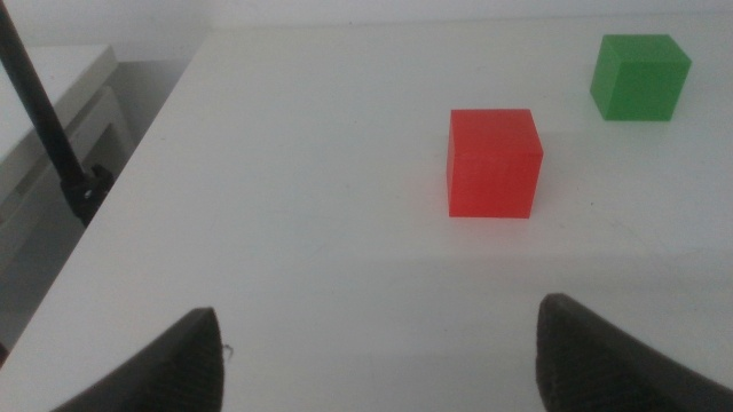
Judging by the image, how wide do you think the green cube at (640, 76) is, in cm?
Roughly 6.8 centimetres.
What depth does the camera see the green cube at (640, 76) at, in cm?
Roughly 37.8 centimetres.
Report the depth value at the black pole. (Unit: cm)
Roughly 42.7 centimetres.
